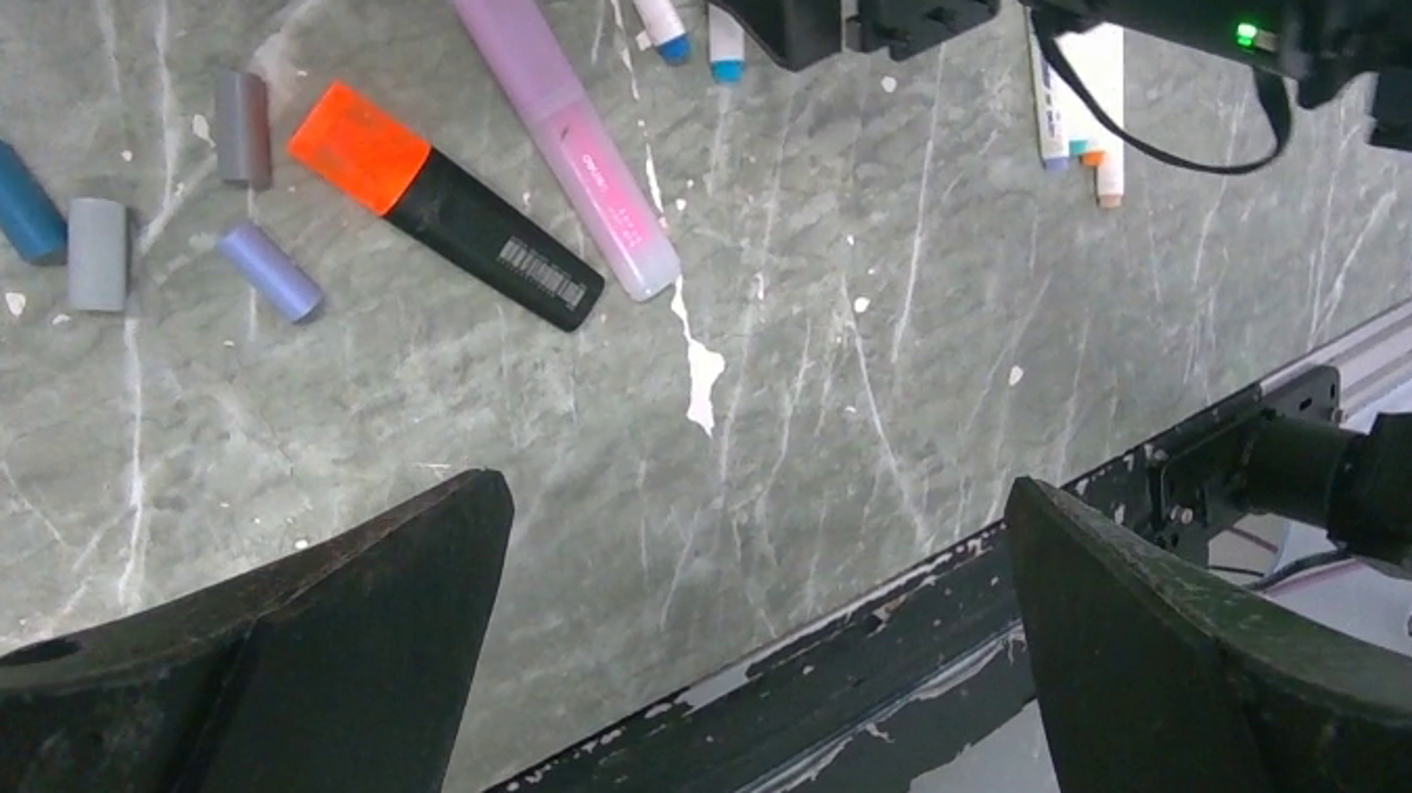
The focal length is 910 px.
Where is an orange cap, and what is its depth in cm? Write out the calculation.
Location: (358, 145)
Edge pixels: (334, 185), (384, 110)
Apparent size = sqrt((384 - 334)**2 + (185 - 110)**2) = 90 px
Actual size ~ 2.7 cm
Depth = focal length * actual size / apparent size = 910 * 2.7 / 90 = 27.3 cm
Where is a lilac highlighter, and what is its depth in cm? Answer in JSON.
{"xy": [565, 137], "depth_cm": 29.9}
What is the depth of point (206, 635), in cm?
7.9
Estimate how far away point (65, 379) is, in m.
0.25
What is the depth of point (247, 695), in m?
0.08
